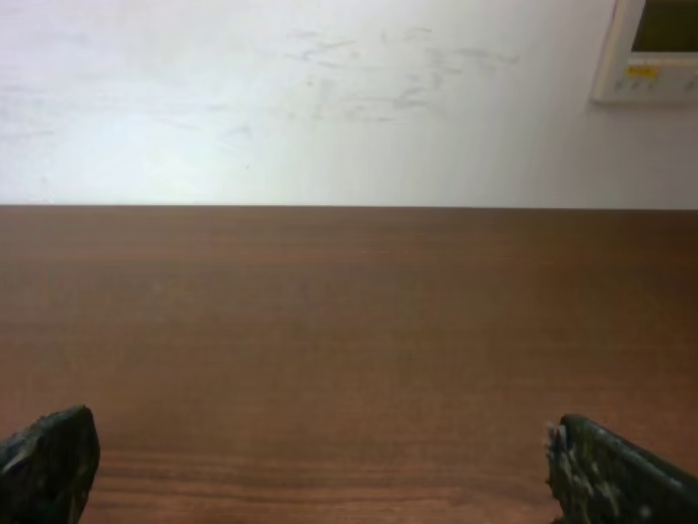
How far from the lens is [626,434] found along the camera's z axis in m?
0.314

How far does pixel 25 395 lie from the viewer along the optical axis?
0.320 m

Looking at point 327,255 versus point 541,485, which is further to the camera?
point 327,255

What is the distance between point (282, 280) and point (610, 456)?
39.9 centimetres

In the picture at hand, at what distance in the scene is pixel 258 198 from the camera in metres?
0.619

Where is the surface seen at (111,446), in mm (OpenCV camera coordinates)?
(-148, 115, 287)

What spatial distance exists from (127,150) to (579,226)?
1.878ft

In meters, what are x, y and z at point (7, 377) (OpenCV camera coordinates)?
(-0.250, 0.085, 0.333)

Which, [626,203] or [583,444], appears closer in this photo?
[583,444]

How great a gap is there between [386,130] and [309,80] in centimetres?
11.0

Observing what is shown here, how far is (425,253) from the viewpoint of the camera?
52.1 centimetres

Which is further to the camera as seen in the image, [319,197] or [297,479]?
[319,197]

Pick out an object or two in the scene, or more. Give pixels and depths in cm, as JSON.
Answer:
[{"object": "wall-mounted control panel", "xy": [690, 44], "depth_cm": 54.2}]

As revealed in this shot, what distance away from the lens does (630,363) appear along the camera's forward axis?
0.376 meters

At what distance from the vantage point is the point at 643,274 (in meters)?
0.499

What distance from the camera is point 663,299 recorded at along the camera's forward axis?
1.504 ft

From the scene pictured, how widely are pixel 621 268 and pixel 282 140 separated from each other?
1.341 ft

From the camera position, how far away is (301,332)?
15.44 inches
